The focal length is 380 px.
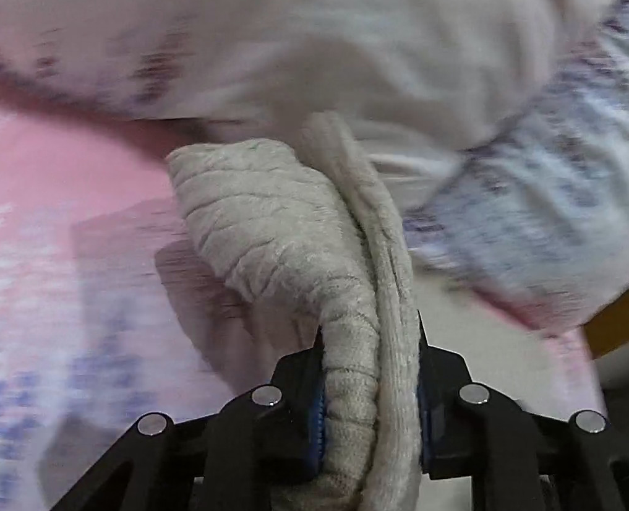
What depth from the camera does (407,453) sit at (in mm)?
79

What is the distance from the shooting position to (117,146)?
0.192 meters

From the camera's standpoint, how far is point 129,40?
0.141m

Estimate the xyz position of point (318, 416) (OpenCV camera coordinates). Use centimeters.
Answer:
(0.0, 3.8, 8.5)

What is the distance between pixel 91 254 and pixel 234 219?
0.272ft

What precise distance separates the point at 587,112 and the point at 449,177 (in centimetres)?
14.9

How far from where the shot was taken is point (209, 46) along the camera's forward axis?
0.495 ft

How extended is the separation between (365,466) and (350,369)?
2.8 cm

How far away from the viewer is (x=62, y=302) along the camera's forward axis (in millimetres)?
145

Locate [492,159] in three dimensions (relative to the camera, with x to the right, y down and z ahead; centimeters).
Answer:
(15.3, -8.2, 29.8)

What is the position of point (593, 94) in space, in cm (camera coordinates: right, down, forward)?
(24.5, -14.2, 25.1)

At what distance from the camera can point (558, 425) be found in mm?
67

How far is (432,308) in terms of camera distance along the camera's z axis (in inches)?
12.50

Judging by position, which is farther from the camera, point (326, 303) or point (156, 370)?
point (156, 370)

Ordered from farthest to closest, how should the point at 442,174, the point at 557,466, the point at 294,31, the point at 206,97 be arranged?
the point at 442,174 → the point at 206,97 → the point at 294,31 → the point at 557,466

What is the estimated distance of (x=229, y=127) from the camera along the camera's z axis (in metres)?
0.197

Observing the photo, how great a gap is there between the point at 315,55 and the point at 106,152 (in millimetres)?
126

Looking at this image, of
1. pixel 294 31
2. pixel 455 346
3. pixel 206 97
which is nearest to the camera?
pixel 294 31

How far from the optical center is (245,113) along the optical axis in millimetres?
183

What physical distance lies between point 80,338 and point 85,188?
0.249 feet

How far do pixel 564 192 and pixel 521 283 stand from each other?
0.109 m

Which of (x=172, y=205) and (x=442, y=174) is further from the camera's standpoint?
(x=442, y=174)

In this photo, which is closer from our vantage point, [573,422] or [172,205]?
[573,422]
